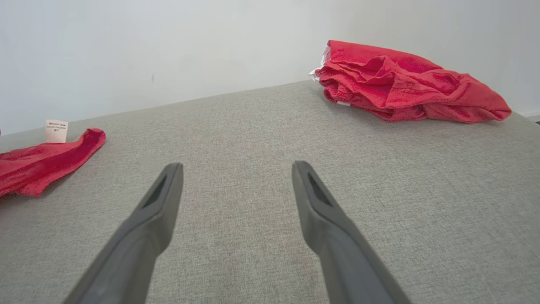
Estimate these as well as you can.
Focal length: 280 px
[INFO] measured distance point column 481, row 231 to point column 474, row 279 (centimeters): 4
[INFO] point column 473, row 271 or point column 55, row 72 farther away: point column 55, row 72
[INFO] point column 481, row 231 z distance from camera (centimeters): 19
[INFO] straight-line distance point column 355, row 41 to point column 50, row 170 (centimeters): 60
